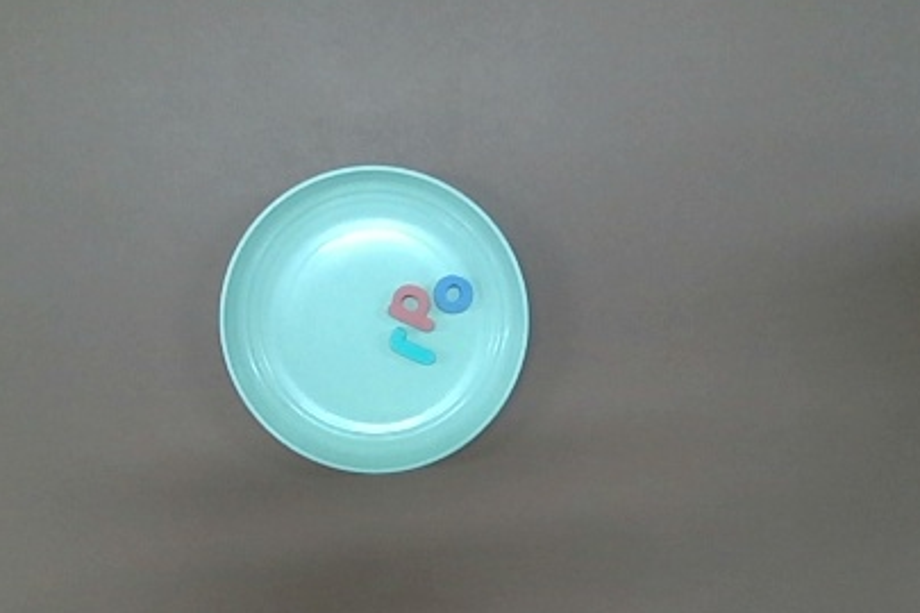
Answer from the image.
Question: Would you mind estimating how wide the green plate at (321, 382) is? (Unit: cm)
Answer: Probably around 19.9 cm.

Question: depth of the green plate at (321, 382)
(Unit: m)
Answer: 0.588 m or so.

